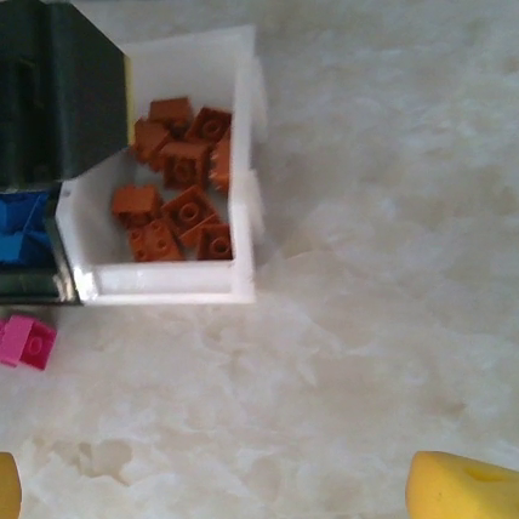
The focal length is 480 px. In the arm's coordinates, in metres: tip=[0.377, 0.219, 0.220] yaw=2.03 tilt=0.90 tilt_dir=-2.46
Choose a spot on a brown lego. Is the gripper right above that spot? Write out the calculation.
Brown lego: pixel (188, 212)
Spot straight below the gripper: (306, 496)
Offset right in the picture ≈ -0.067 m
Offset up in the picture ≈ 0.189 m
Picture right, in the arm's axes = (cos(yaw), sin(yaw)) = (cos(2.03), sin(2.03)) = (-0.443, 0.896)
Picture up, in the arm's axes = (-sin(yaw), cos(yaw)) = (-0.896, -0.443)
Move = offset right × picture right + offset up × picture up = -0.067 × (-0.443, 0.896) + 0.189 × (-0.896, -0.443) = (-0.140, -0.144) m
New position = tip + move = (0.377, 0.219) + (-0.140, -0.144) = (0.237, 0.075) m
Length of the move = √((-0.140)² + (-0.144)²) = 0.201 m
Lined up (within 0.02 m)? 0.201 ≥ 0.02, so no
